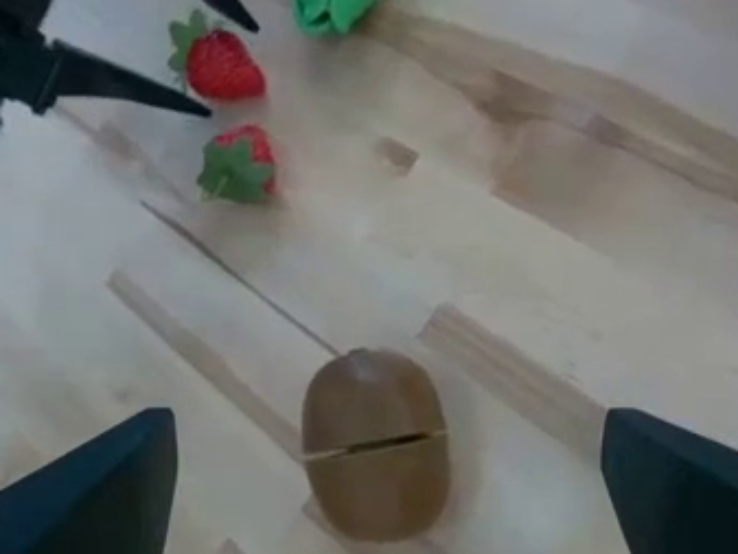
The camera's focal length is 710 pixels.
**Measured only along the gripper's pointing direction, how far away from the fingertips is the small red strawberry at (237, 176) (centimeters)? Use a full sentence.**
Projected onto the approach axis, the distance from the fingertips to the small red strawberry at (237, 176) comes to 21 centimeters.

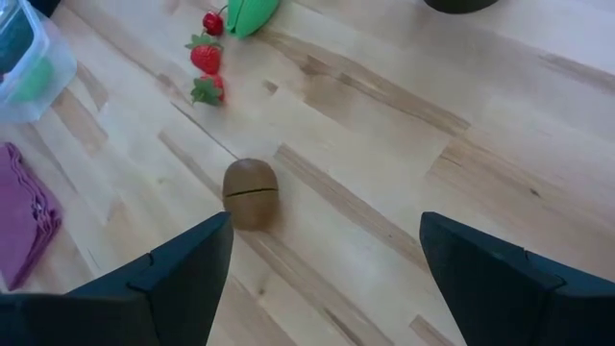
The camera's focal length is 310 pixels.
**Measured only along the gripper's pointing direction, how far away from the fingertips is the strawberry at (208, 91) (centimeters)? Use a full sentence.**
Projected onto the approach axis, the distance from the fingertips to the strawberry at (208, 91) comes to 24 centimeters.

